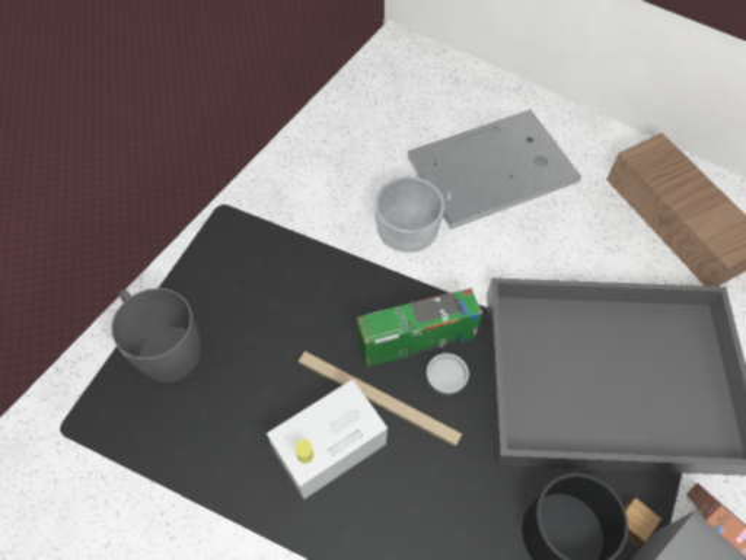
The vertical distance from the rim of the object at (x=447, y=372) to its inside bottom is 1.1 centimetres.
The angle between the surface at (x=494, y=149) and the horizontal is 0°.
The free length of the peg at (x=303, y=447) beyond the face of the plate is 2.6 centimetres.
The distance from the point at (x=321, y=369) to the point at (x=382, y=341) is 9.3 centimetres.
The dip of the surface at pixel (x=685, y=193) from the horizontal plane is 0°.
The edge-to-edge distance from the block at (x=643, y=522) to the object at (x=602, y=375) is 3.8 centimetres.
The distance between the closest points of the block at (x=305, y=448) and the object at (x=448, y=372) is 8.4 centimetres.
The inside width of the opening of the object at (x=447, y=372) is 4.7 centimetres.
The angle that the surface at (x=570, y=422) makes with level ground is 0°.
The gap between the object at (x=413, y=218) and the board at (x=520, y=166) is 0.9 centimetres.
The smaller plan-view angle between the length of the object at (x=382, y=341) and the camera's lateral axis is 17°.
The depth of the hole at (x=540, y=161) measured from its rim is 0.6 centimetres.
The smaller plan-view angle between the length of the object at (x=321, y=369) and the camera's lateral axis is 29°.
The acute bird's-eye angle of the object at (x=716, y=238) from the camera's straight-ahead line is 30°.
